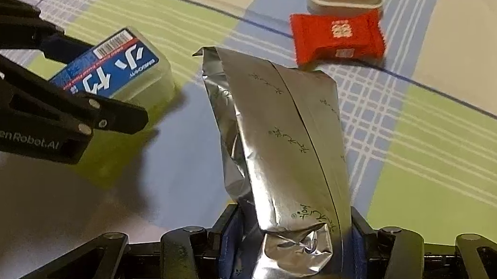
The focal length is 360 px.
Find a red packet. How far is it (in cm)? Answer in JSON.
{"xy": [320, 36], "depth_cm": 25.4}
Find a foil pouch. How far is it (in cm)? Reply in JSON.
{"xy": [277, 117], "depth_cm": 12.1}
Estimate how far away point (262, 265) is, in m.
0.094
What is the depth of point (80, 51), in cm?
20.6
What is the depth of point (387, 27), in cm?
28.7
